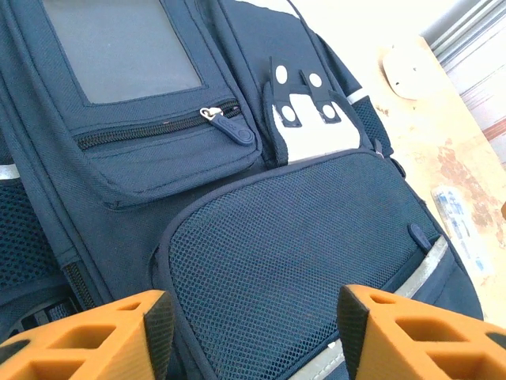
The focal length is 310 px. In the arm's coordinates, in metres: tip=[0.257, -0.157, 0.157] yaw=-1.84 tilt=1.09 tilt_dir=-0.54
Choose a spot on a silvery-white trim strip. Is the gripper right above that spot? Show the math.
Silvery-white trim strip: pixel (329, 359)
Where the gripper would land: (194, 331)
Gap right in the picture ≈ 0.073 m
Gap up in the picture ≈ -0.009 m
Picture right, in the arm's axes = (cos(yaw), sin(yaw)) = (cos(-1.84), sin(-1.84)) = (-0.266, -0.964)
Picture up, in the arm's axes = (-sin(yaw), cos(yaw)) = (0.964, -0.266)
Move = gap right · picture right + gap up · picture up = 0.073 · (-0.266, -0.964) + (-0.009) · (0.964, -0.266) = (-0.028, -0.068) m
Target = tip + move = (0.257, -0.157) + (-0.028, -0.068) = (0.229, -0.225) m
Length of the move = √((-0.028)² + (-0.068)²) = 0.074 m
Lined up (within 0.02 m)? 0.074 ≥ 0.02, so no
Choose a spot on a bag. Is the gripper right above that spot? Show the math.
Bag: pixel (206, 119)
Where the gripper would land: (194, 331)
Gap right in the picture ≈ -0.006 m (as if seen from straight overhead; perspective puts the point's pixel right of the landing spot)
Gap up in the picture ≈ 0.125 m
Picture right, in the arm's axes = (cos(yaw), sin(yaw)) = (cos(-1.84), sin(-1.84)) = (-0.266, -0.964)
Picture up, in the arm's axes = (-sin(yaw), cos(yaw)) = (0.964, -0.266)
Move = gap right · picture right + gap up · picture up = -0.006 · (-0.266, -0.964) + 0.125 · (0.964, -0.266) = (0.122, -0.027) m
Target = tip + move = (0.257, -0.157) + (0.122, -0.027) = (0.379, -0.184) m
Length of the move = √(0.122² + (-0.027)²) = 0.125 m
Lined up (within 0.02 m)? 0.125 ≥ 0.02, so no
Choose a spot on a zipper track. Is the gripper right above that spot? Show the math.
Zipper track: pixel (231, 108)
Where the gripper would land: (194, 331)
Gap right in the picture ≈ 0.009 m
Gap up in the picture ≈ 0.140 m
Picture right, in the arm's axes = (cos(yaw), sin(yaw)) = (cos(-1.84), sin(-1.84)) = (-0.266, -0.964)
Picture up, in the arm's axes = (-sin(yaw), cos(yaw)) = (0.964, -0.266)
Move = gap right · picture right + gap up · picture up = 0.009 · (-0.266, -0.964) + 0.140 · (0.964, -0.266) = (0.133, -0.046) m
Target = tip + move = (0.257, -0.157) + (0.133, -0.046) = (0.390, -0.203) m
Length of the move = √(0.133² + (-0.046)²) = 0.141 m
Lined up (within 0.02 m)? 0.141 ≥ 0.02, so no
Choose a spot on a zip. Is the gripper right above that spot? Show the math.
Zip: pixel (76, 280)
Where the gripper would land: (194, 331)
Gap right in the picture ≈ -0.054 m
Gap up in the picture ≈ 0.022 m
Picture right, in the arm's axes = (cos(yaw), sin(yaw)) = (cos(-1.84), sin(-1.84)) = (-0.266, -0.964)
Picture up, in the arm's axes = (-sin(yaw), cos(yaw)) = (0.964, -0.266)
Move = gap right · picture right + gap up · picture up = -0.054 · (-0.266, -0.964) + 0.022 · (0.964, -0.266) = (0.036, 0.046) m
Target = tip + move = (0.257, -0.157) + (0.036, 0.046) = (0.293, -0.111) m
Length of the move = √(0.036² + 0.046²) = 0.058 m
Lined up (within 0.02 m)? 0.058 ≥ 0.02, so no
